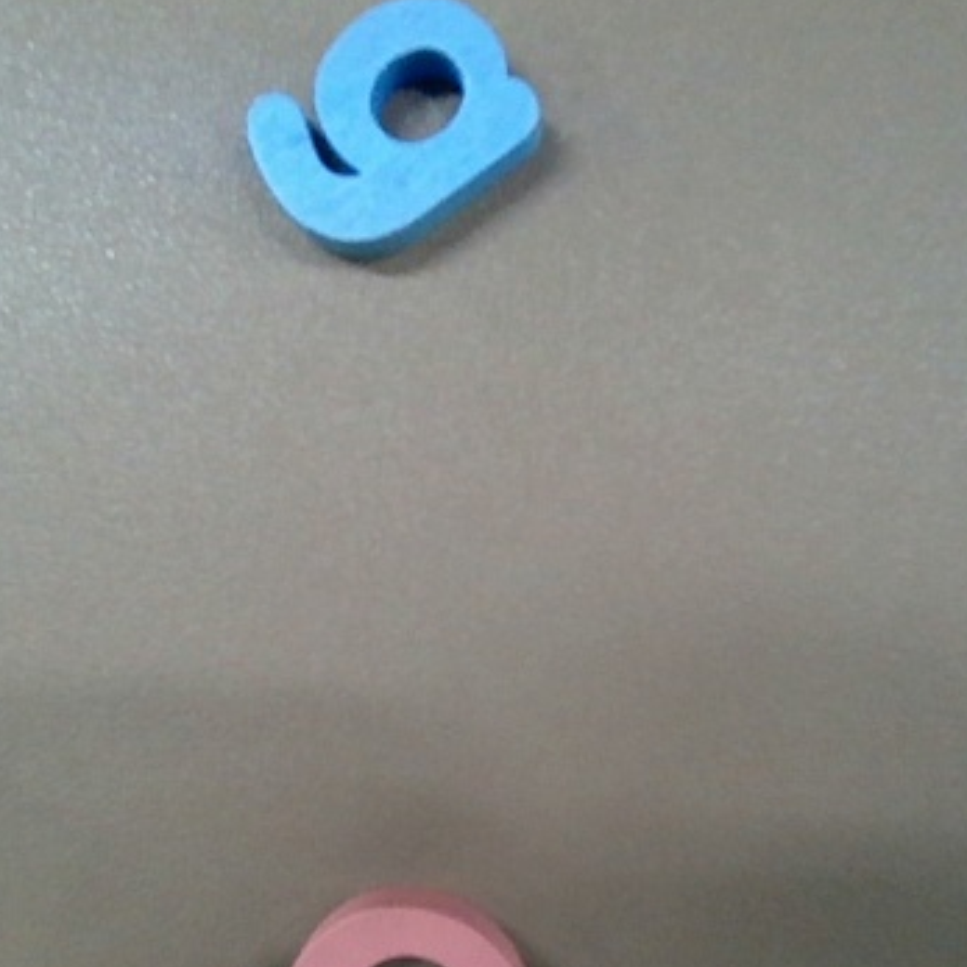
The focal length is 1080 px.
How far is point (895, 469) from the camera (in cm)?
13.9
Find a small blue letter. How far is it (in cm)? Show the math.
Position in the image: (369, 190)
Opposite edges: (286, 206), (500, 45)
Size in the image = √((500 − 286)² + (206 − 45)²) = 268 px
Actual size ≈ 3.2 cm
Depth = focal length × actual size ÷ size in the image = 1080 × 3.2 ÷ 268 = 12.9 cm
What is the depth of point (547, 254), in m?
0.137
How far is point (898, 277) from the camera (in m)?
0.137
